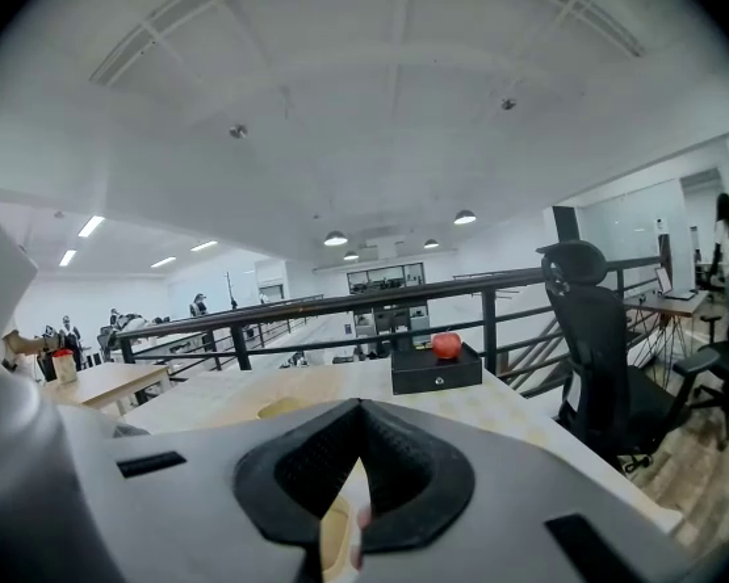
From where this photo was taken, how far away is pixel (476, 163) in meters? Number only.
3.51
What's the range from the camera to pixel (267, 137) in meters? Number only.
2.42
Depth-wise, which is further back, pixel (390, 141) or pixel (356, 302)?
pixel (390, 141)
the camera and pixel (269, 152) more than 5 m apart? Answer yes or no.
no
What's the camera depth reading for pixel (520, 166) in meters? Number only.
3.08
